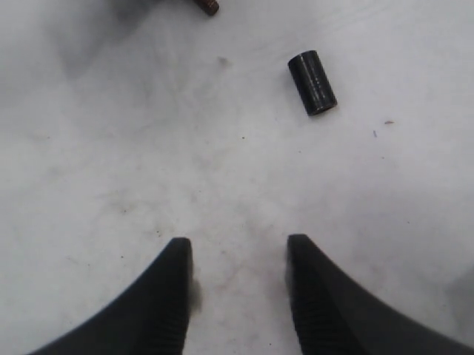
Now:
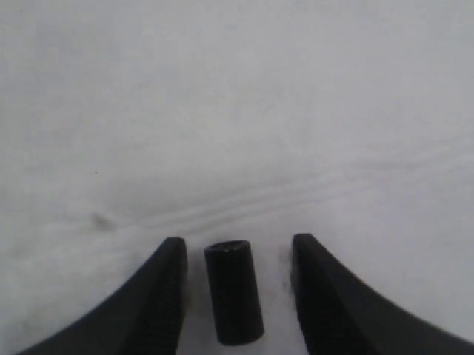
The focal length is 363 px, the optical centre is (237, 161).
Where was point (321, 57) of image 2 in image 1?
out of view
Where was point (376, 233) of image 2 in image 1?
[415, 28]
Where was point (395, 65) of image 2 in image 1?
out of view
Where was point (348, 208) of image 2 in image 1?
[389, 16]
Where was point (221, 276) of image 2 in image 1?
[301, 69]
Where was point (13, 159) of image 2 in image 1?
[165, 36]
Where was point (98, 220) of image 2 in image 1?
[220, 61]
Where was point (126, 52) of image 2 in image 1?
out of view
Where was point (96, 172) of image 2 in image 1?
[213, 33]
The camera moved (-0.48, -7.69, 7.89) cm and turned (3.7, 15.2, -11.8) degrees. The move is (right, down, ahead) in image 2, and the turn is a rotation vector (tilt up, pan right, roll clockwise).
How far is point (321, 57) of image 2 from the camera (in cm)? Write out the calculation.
Match in image 1: out of view, so can't triangulate
Depth ≈ 16.3 cm
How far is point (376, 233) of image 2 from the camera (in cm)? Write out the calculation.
Match in image 1: (415, 28)
Lens distortion: small
Without the rotation = (415, 28) rotated by (-3.7, -15.2, 11.8) degrees = (324, 90)
Parallax in y = 90 - 233 = -143 px
Pixels from centre = 90 - 161 = -71 px
Depth = (focal length × move down - pixels from centre × move ahead) / parallax = (363 × (-7.69) - (-71) × 7.89) / (-143) = (-2791.47 - (-560.19)) / (-143) = -2231.28 / (-143) = 15.6 cm
